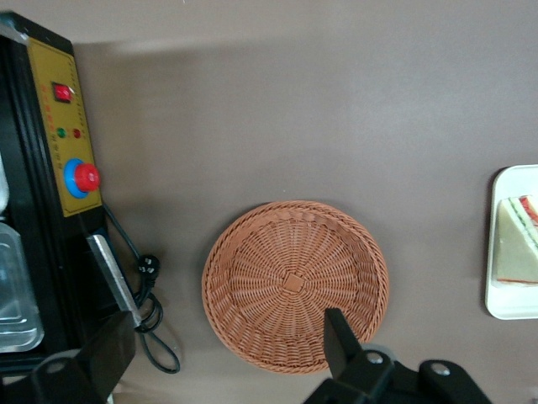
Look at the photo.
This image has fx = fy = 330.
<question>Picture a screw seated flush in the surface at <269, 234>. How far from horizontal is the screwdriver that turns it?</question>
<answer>About 89 degrees.</answer>
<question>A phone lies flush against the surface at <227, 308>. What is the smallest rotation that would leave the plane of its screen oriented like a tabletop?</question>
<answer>About 54 degrees.</answer>
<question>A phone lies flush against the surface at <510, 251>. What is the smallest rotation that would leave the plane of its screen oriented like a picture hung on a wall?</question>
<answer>About 9 degrees.</answer>
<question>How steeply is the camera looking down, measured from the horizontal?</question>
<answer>About 80 degrees.</answer>
